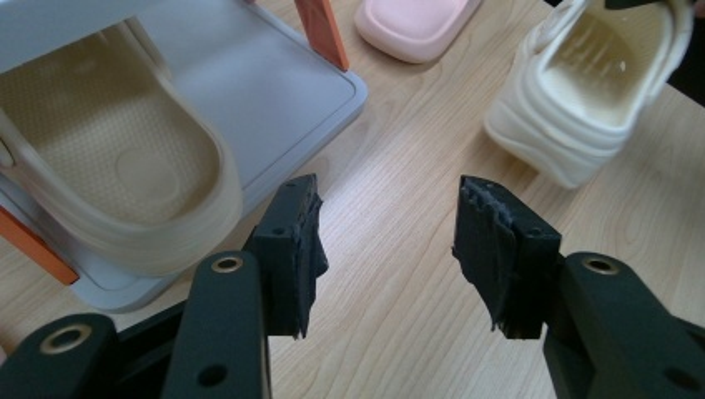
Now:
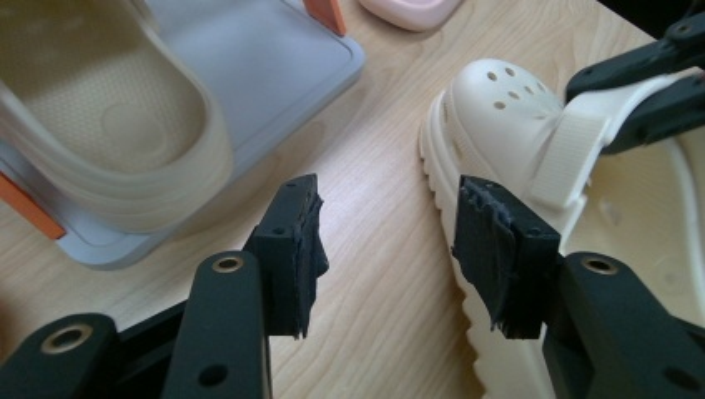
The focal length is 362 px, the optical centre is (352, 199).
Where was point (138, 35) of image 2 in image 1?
[150, 80]
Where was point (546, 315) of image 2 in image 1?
on the gripper
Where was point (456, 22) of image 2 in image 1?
[454, 53]
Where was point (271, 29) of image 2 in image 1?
[276, 64]
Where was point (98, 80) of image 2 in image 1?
[111, 125]
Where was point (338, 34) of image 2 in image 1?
[341, 68]
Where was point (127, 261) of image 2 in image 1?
[138, 304]
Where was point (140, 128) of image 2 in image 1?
[153, 173]
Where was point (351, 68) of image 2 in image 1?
[355, 104]
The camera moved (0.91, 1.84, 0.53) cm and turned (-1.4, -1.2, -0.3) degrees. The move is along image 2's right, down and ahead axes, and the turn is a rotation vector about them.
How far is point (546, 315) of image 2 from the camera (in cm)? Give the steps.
Same point in image 1: it moves with the camera, so can't triangulate
Depth: about 7.8 cm
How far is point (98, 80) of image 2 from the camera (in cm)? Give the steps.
Same point in image 1: (111, 125)
Lens distortion: small
Without the rotation = (111, 125) rotated by (1.4, 1.2, 0.3) degrees = (121, 116)
Shift in y = 116 - 80 = 36 px
Pixels from centre = 116 - 199 = -83 px
Depth = (focal length * move down - pixels from centre * move ahead) / shift = (362 * 1.84 - (-83) * 0.53) / 36 = (666.08 - (-43.99)) / 36 = 710.07 / 36 = 19.7 cm
